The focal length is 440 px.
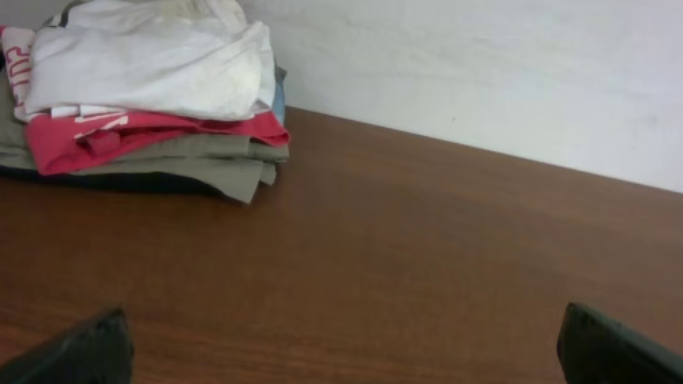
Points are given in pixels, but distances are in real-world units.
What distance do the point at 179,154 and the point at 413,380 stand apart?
10.27 inches

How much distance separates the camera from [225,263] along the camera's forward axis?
0.34m

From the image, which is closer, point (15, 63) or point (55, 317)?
point (55, 317)

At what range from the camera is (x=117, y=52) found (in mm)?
379

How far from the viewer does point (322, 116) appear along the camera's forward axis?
0.62 m

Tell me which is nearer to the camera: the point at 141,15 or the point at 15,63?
the point at 15,63

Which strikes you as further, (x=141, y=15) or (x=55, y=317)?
(x=141, y=15)

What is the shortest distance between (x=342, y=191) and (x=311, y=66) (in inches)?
8.71

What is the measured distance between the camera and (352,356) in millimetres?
297

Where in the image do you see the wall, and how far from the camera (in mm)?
(526, 37), 555 mm

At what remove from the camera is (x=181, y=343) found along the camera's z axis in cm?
27.8

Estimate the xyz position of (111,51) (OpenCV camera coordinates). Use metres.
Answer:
(-0.199, -0.122, 0.379)

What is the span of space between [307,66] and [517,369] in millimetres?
446

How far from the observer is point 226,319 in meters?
0.30

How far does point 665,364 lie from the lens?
0.219 ft

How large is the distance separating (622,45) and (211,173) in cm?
53.1

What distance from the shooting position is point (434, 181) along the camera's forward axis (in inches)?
20.58

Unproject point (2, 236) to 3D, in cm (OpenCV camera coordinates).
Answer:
(-24.4, 3.2, 32.1)
